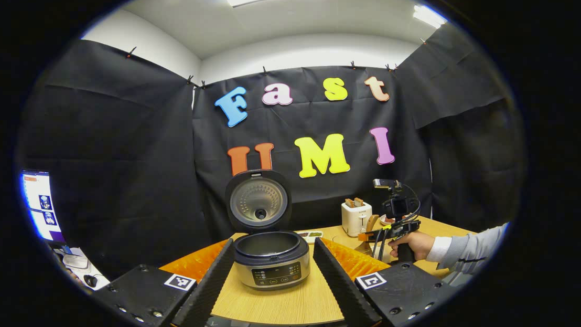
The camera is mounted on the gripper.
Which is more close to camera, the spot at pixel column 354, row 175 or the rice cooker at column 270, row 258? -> Should be the rice cooker at column 270, row 258.
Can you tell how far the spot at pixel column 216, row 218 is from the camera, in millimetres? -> 1026 millimetres, roughly.
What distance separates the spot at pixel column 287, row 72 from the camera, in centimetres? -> It's roughly 114.2 centimetres from the lens.
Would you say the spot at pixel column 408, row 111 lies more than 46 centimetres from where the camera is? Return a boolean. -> true
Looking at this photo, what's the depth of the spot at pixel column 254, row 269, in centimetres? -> Somewhere near 32.5 centimetres.
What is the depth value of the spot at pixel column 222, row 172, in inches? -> Its depth is about 41.4 inches.
